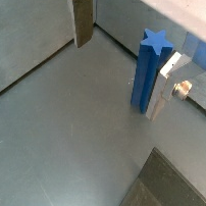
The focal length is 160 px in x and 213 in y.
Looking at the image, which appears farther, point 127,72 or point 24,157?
point 127,72

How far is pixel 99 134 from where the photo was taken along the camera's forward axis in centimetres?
26.0

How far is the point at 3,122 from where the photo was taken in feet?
0.883

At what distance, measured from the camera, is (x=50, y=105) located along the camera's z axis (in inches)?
11.23

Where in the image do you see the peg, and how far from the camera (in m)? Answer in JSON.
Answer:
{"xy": [146, 70], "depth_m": 0.231}

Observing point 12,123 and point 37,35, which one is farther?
point 37,35

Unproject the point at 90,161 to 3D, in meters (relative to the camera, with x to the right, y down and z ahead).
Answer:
(-0.019, 0.066, 0.238)

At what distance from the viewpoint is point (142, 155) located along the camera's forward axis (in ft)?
0.797

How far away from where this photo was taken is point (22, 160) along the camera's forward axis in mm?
239

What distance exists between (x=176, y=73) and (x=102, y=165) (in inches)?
6.54

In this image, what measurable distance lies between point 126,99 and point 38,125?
15.7cm

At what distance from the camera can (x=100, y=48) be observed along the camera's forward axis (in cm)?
35.7

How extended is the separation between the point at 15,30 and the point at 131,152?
267 millimetres

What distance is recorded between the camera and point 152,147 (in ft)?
0.817

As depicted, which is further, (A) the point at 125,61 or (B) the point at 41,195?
(A) the point at 125,61

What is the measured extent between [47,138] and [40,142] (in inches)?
0.46

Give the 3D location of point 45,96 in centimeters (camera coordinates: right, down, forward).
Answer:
(-10.6, -0.9, 29.4)

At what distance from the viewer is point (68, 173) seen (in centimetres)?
23.1
